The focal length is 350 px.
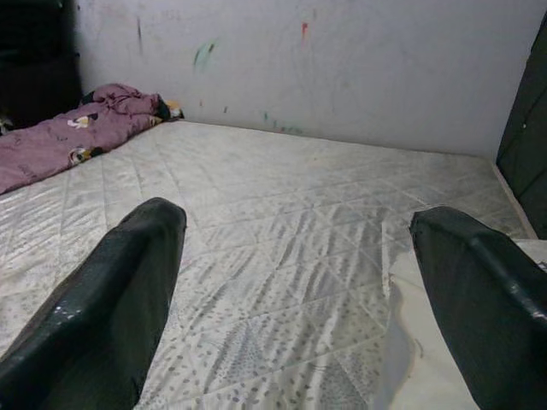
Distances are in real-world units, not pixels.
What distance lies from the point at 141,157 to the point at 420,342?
1.015 meters

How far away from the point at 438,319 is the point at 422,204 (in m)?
0.860

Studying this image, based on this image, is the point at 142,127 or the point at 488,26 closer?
the point at 488,26

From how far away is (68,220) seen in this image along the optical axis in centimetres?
79.7

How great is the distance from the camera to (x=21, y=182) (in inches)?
37.76

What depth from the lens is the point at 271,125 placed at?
1404 mm

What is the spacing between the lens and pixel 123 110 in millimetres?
1471

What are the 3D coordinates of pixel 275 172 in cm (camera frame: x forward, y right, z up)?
(105.0, 0.7, 8.7)

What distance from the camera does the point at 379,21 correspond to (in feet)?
3.643

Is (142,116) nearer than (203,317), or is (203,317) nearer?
(203,317)

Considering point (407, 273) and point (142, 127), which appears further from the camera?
point (142, 127)

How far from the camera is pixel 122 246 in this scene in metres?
0.068

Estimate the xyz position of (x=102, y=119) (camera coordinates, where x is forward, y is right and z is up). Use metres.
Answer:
(1.378, -0.674, 0.325)

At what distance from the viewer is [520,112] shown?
98.2cm

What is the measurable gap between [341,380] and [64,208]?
0.747 metres

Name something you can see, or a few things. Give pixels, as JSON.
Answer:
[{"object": "white wall", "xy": [342, 59]}]

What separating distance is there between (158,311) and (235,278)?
0.565 meters

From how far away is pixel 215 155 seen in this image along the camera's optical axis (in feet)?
3.799
